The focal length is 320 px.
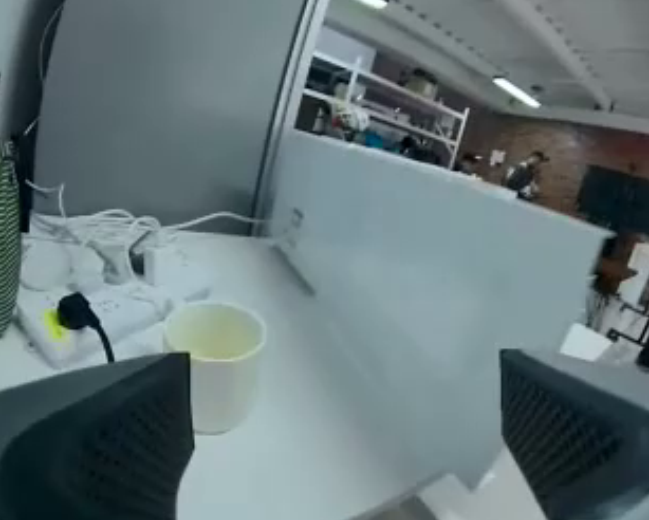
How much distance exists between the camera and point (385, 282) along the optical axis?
367 millimetres

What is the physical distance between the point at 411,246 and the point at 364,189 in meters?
0.117

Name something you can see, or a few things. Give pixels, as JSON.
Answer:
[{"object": "cup", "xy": [216, 362]}]

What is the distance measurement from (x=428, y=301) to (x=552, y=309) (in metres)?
0.129

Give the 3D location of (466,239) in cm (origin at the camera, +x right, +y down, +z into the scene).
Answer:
(12.1, -1.5, 25.7)

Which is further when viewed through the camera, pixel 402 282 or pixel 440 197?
pixel 402 282

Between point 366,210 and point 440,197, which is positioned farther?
point 366,210

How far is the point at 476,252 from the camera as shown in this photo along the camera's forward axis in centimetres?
24.7

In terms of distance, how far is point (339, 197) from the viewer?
46.3 centimetres

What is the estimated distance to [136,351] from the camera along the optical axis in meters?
0.337

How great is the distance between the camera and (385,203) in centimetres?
36.3

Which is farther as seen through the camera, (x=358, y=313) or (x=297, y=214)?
(x=297, y=214)

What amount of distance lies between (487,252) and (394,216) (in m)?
0.132

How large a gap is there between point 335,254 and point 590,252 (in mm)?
351

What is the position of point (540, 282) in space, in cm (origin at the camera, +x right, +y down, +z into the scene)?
(14.9, 2.1, 19.5)

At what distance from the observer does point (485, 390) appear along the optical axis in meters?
0.242

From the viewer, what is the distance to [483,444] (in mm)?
241

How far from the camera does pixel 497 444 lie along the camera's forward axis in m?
0.227
